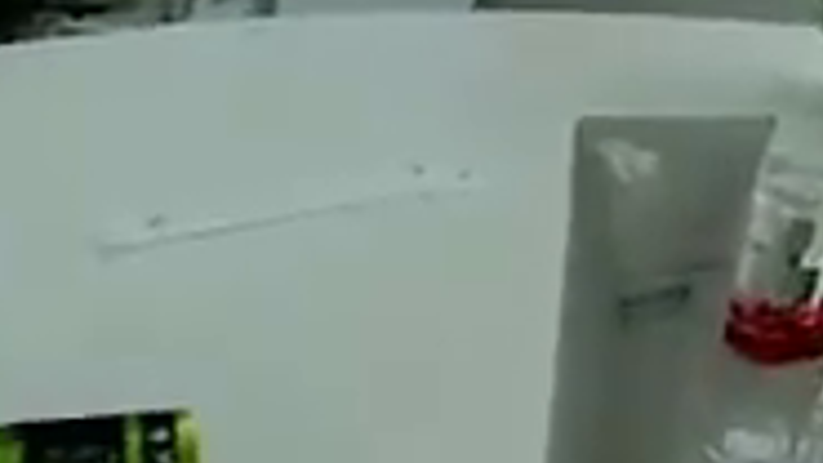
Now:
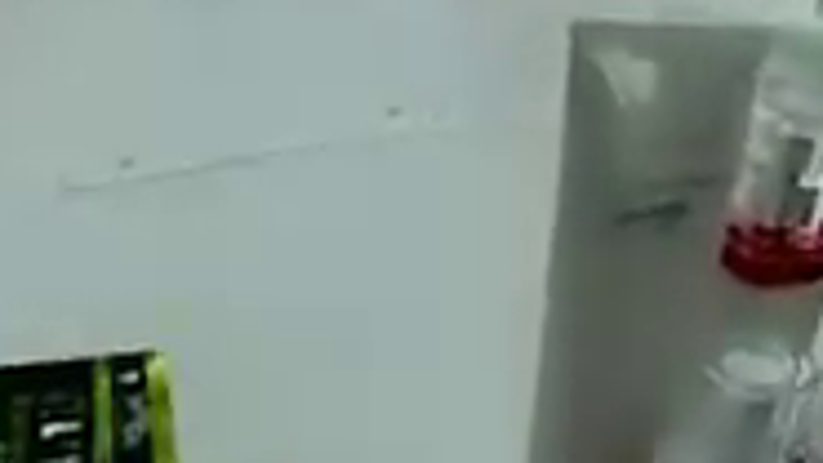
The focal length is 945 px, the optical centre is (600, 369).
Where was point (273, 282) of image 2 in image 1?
[299, 343]
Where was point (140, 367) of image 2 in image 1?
[169, 425]
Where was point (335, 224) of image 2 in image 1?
[360, 286]
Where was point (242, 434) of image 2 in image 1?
out of view
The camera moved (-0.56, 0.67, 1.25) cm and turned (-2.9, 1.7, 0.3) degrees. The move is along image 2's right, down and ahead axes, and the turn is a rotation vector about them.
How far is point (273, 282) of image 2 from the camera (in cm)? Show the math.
Same point in image 1: (299, 343)
Lens distortion: too large to triangulate
Depth ≈ 43.6 cm
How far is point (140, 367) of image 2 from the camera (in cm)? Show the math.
Same point in image 1: (169, 425)
Lens distortion: too large to triangulate
Depth ≈ 36.1 cm
